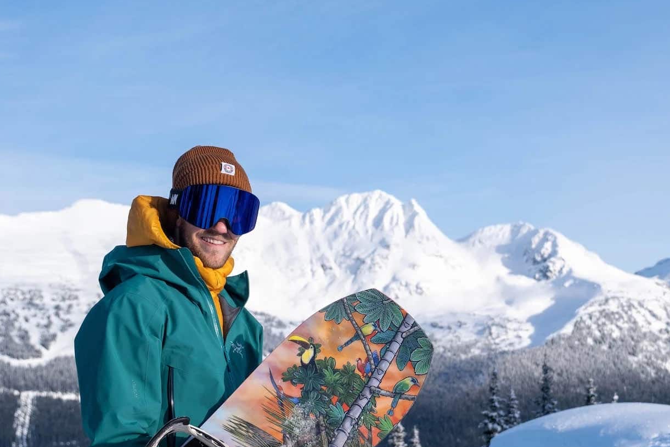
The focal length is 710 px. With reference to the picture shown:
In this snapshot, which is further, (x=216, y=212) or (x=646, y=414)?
(x=646, y=414)

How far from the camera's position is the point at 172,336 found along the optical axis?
263cm

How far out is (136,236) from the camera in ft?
9.43

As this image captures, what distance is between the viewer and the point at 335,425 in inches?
135

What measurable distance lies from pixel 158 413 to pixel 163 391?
0.12 m

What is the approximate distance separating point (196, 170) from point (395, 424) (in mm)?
1694

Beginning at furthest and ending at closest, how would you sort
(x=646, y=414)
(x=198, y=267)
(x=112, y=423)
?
(x=646, y=414)
(x=198, y=267)
(x=112, y=423)

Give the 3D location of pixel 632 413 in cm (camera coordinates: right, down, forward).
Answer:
(566, 361, 1281)

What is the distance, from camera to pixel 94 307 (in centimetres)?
250

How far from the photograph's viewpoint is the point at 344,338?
3.72 metres

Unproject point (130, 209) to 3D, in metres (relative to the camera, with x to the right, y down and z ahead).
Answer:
(-0.82, -0.05, 2.98)

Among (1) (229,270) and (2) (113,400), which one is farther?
(1) (229,270)

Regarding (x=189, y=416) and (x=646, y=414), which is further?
(x=646, y=414)

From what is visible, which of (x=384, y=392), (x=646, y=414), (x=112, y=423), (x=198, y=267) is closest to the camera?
(x=112, y=423)

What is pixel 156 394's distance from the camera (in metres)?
2.53

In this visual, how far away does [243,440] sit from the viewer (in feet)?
9.93

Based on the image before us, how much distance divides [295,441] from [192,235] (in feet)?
3.49

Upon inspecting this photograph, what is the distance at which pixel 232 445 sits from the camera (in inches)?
117

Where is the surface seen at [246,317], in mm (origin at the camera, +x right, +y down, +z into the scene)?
(-406, 438, 3346)

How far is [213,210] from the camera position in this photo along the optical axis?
9.79 ft

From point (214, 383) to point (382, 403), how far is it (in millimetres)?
1135

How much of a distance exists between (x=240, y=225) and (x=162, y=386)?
75cm

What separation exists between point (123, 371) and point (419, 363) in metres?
1.84
